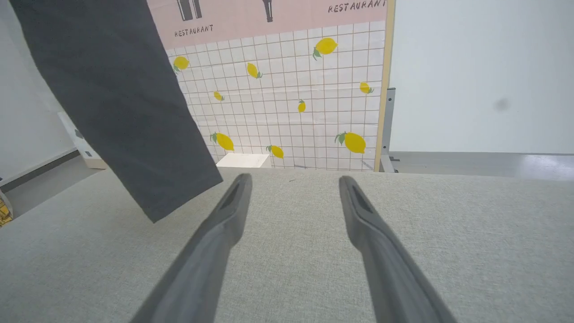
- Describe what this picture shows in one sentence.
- Two gripper fingers reach over a grey surface, with a dark flat piece hanging at the left and a panel decorated with lemons, a grid and the word RESTAURANT behind.
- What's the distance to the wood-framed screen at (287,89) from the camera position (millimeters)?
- 805 millimeters
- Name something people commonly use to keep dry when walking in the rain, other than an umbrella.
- People commonly wear a raincoat to keep dry in the rain.
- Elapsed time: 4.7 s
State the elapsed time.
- The elapsed time is 4.7 s.
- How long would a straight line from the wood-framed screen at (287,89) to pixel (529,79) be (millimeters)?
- 833 millimeters
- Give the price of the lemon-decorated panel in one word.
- Unknown
